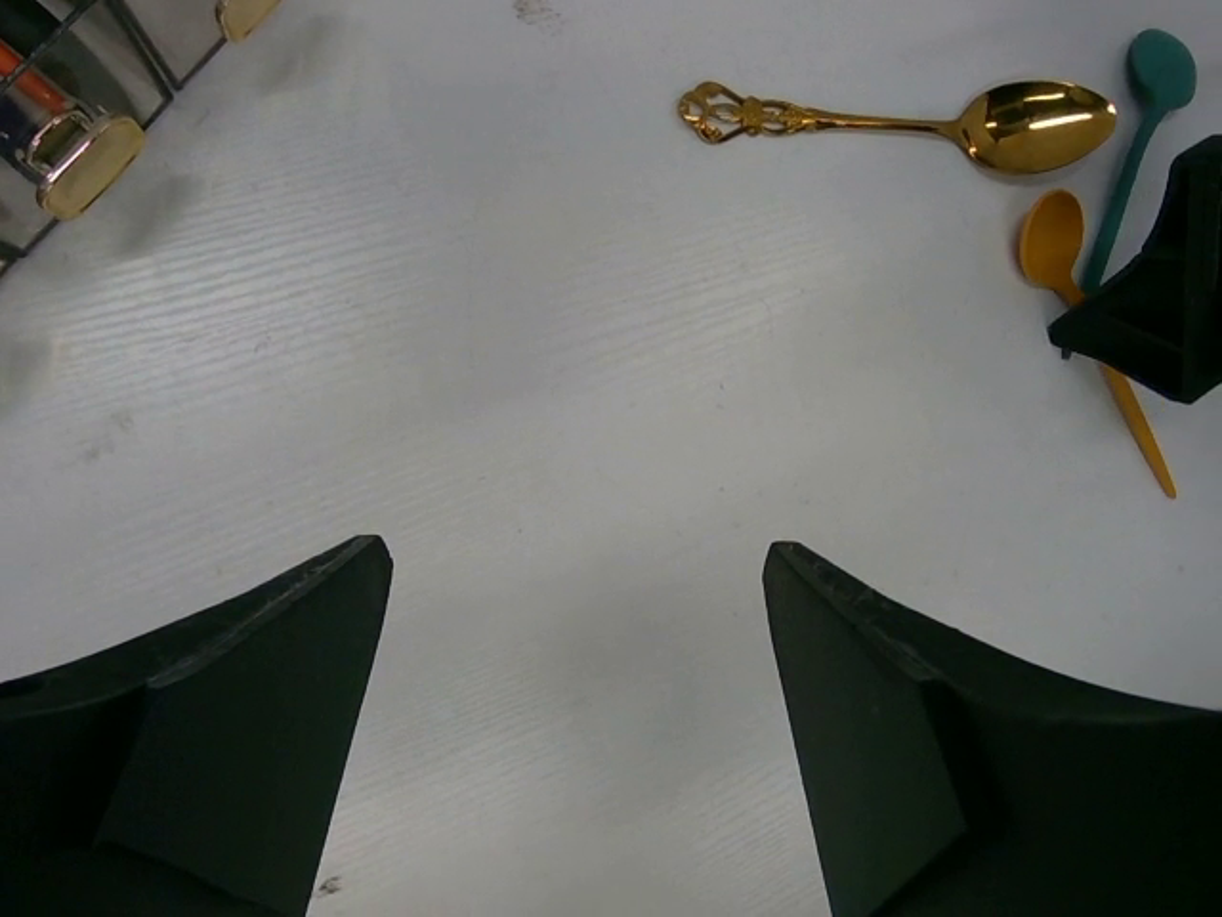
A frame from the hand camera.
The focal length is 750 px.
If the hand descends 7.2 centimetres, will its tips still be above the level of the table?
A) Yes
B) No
A
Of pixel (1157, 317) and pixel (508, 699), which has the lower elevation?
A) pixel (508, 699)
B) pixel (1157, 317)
A
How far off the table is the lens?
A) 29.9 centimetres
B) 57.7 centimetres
A
